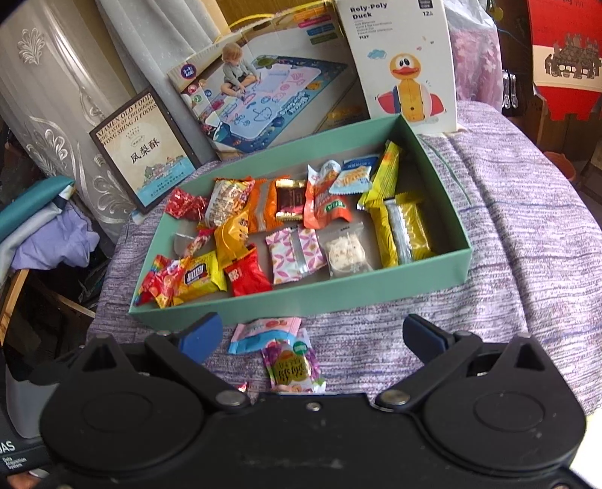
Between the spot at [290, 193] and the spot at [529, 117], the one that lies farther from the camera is the spot at [529, 117].
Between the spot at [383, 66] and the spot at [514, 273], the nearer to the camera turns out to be the spot at [514, 273].
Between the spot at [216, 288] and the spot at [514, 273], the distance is 329 millimetres.
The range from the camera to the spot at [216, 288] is 321 millimetres.
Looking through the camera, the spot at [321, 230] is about 325 millimetres away.
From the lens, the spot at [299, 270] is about 292 millimetres away.
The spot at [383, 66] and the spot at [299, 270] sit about 293 millimetres from each other.
